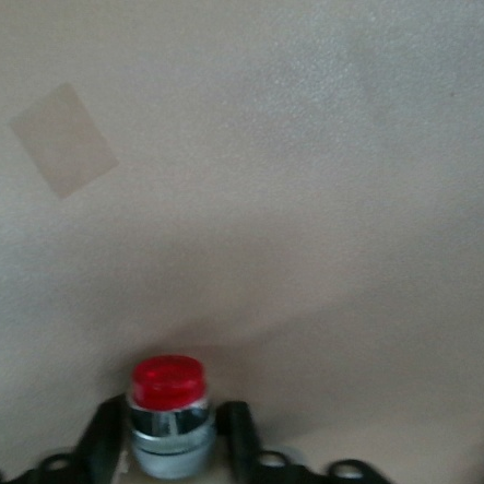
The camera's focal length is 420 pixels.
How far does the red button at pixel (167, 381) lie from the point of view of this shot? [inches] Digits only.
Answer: 5.1
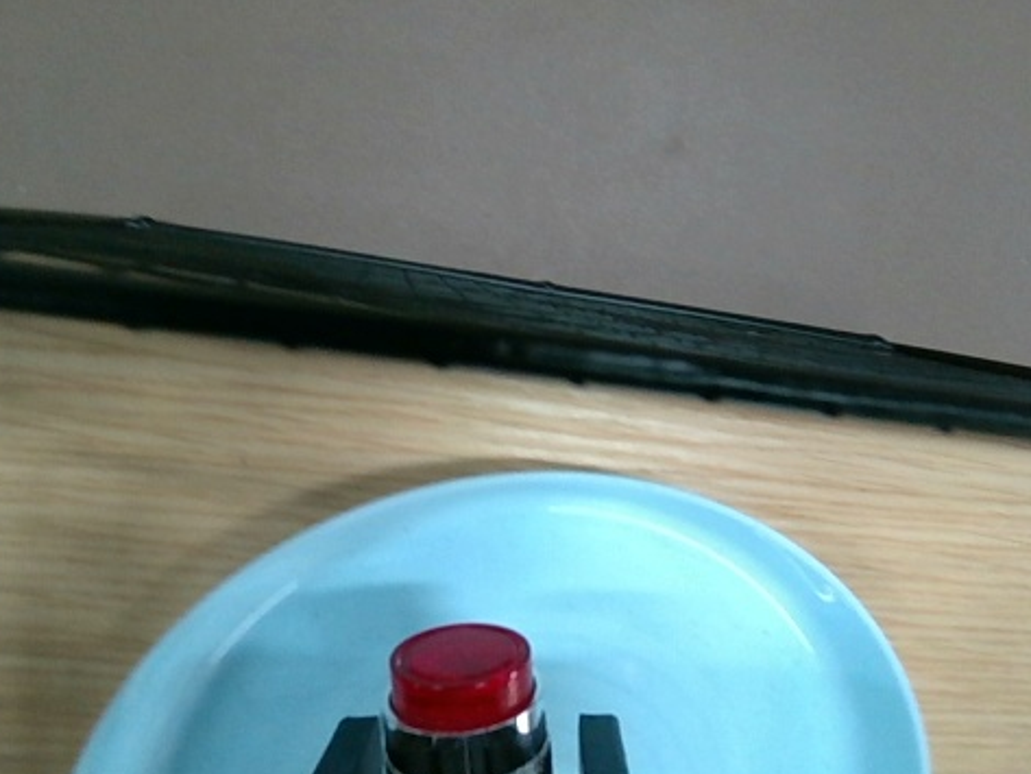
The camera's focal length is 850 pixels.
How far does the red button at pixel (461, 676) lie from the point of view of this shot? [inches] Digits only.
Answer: 5.2
